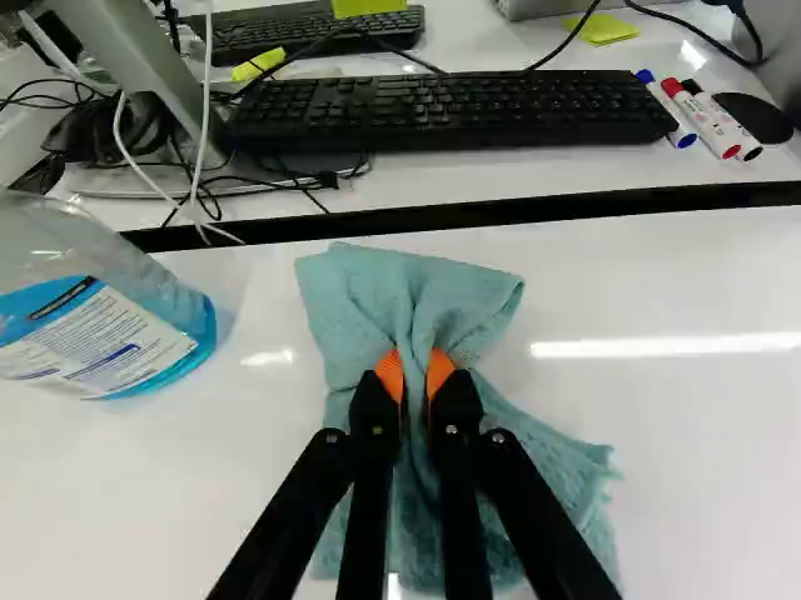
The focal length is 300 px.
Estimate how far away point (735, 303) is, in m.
0.22
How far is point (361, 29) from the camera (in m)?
0.40
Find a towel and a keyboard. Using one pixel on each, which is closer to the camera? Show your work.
Towel: at (362, 290), depth ≈ 17.8 cm
Keyboard: at (451, 110), depth ≈ 28.6 cm
Depths: 17.8 < 28.6
Closer to the camera: towel
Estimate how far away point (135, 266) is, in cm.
17.0
